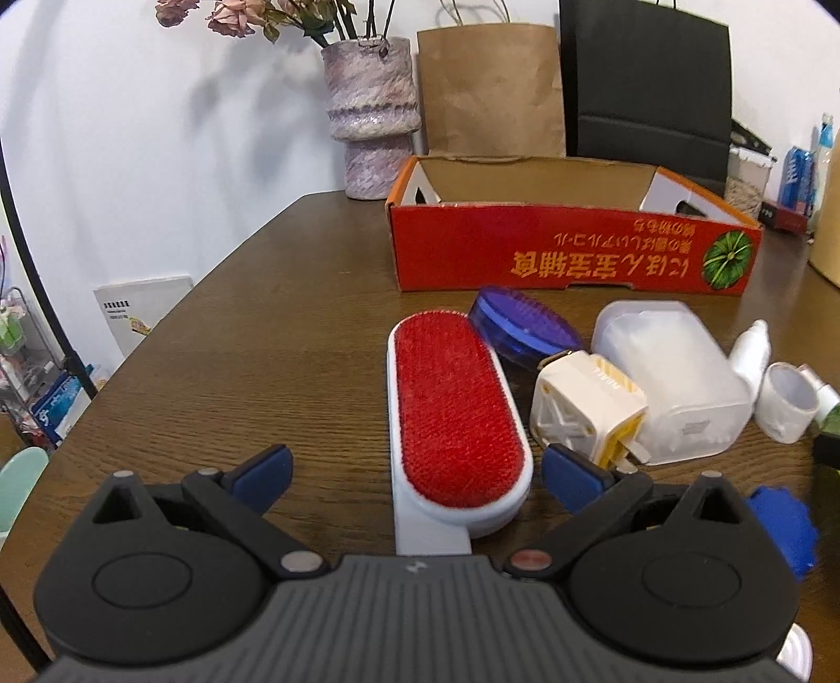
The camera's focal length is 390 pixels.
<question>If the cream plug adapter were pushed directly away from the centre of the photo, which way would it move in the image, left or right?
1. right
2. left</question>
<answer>1. right</answer>
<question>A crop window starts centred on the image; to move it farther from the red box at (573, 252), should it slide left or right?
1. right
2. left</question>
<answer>2. left</answer>
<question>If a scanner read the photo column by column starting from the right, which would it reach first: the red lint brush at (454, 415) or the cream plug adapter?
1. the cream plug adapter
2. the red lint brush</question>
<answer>1. the cream plug adapter</answer>
